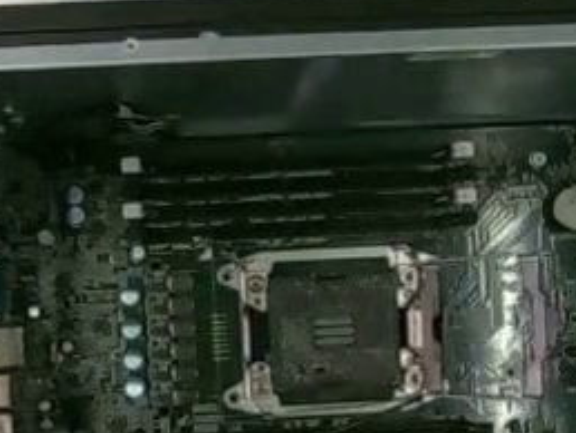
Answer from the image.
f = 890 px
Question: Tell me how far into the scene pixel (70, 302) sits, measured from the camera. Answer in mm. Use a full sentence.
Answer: In this image, the depth of pixel (70, 302) is roughly 399 millimeters.

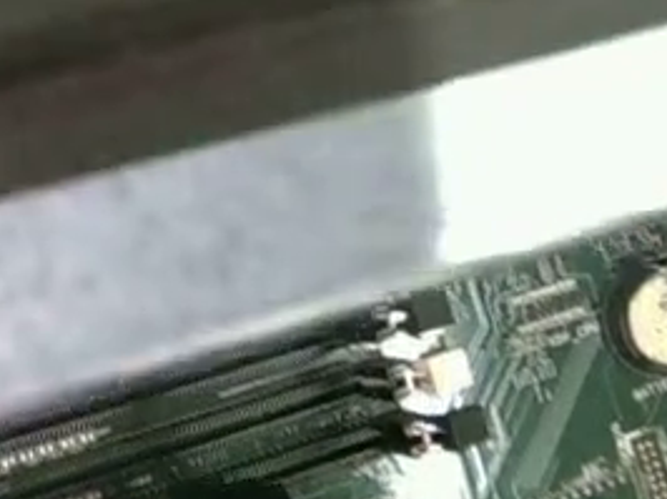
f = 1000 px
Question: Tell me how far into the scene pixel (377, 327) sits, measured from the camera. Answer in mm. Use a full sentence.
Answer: In this image, the depth of pixel (377, 327) is roughly 187 millimeters.

